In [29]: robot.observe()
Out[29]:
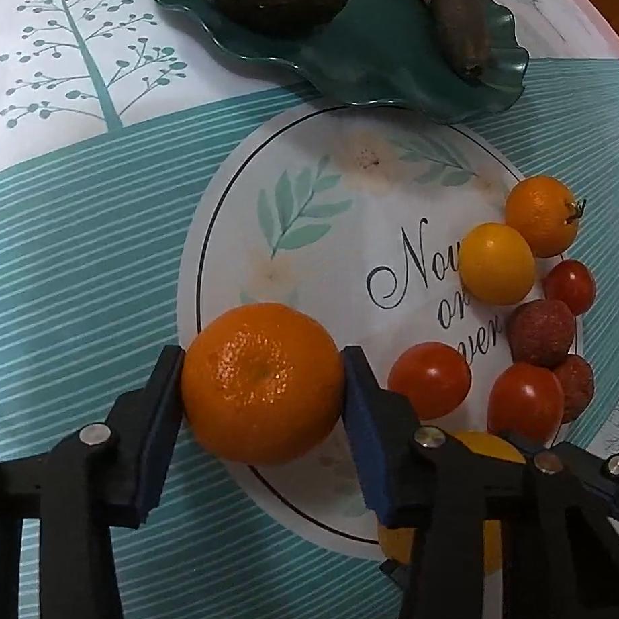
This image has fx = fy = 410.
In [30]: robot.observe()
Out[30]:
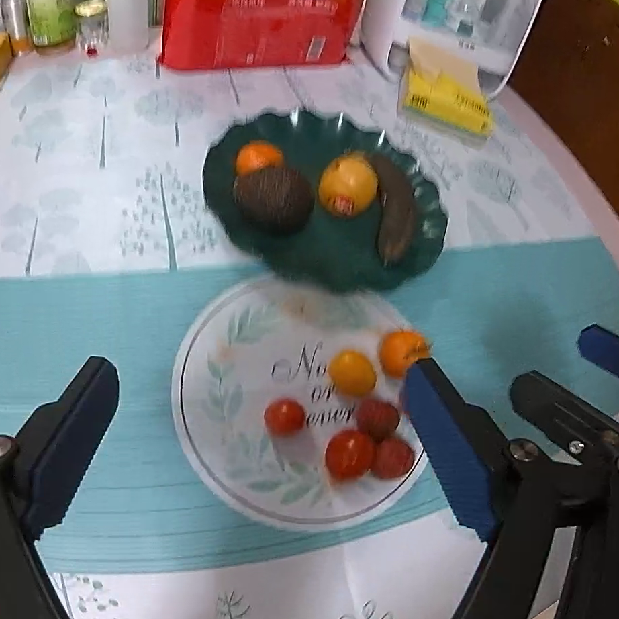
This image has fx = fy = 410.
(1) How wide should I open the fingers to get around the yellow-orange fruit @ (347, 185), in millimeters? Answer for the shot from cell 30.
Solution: 60 millimeters
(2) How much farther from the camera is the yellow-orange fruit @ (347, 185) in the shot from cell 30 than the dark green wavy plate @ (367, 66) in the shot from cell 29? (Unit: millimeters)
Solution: 172 millimeters
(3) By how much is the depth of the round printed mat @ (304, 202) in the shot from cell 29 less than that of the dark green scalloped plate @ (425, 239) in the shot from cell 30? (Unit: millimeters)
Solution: 212 millimeters
